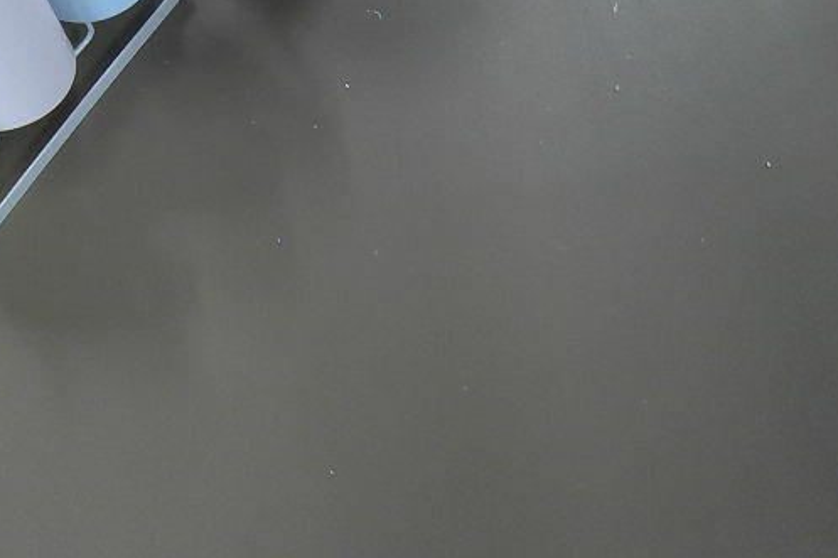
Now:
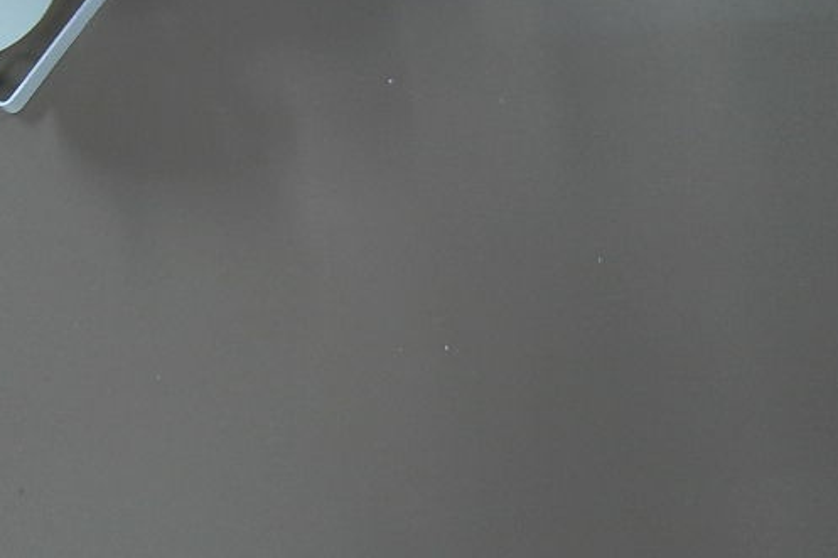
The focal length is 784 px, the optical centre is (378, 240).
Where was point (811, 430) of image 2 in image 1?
[661, 530]
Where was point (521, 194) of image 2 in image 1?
[394, 332]
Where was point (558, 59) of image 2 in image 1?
[422, 214]
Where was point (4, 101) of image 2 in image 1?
out of view
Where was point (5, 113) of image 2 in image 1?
out of view
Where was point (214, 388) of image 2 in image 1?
[125, 519]
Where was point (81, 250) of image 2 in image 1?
[8, 401]
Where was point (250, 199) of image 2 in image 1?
[156, 349]
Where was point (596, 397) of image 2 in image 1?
[466, 509]
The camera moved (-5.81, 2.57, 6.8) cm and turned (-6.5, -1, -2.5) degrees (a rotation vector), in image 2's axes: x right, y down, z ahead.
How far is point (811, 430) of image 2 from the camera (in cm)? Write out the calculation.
Same point in image 1: (661, 530)
Lens distortion: small
Without the rotation = (661, 530) rotated by (6.5, 1, 2.5) degrees = (656, 446)
Shift in x = 656 - 811 = -155 px
Pixels from centre = 656 - 378 = 278 px
Depth = (focal length * move right - pixels from centre * move ahead) / shift = (784 * (-5.81) - 278 * 6.8) / (-155) = (-4555.04 - 1890.4) / (-155) = -6445.44 / (-155) = 41.6 cm
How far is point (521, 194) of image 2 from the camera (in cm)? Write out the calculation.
Same point in image 1: (394, 332)
Lens distortion: small
Without the rotation = (394, 332) rotated by (6.5, 1, 2.5) degrees = (405, 244)
Shift in x = 405 - 521 = -116 px
Pixels from centre = 405 - 378 = 27 px
Depth = (focal length * move right - pixels from centre * move ahead) / shift = (784 * (-5.81) - 27 * 6.8) / (-116) = (-4555.04 - 183.6) / (-116) = -4738.64 / (-116) = 40.9 cm
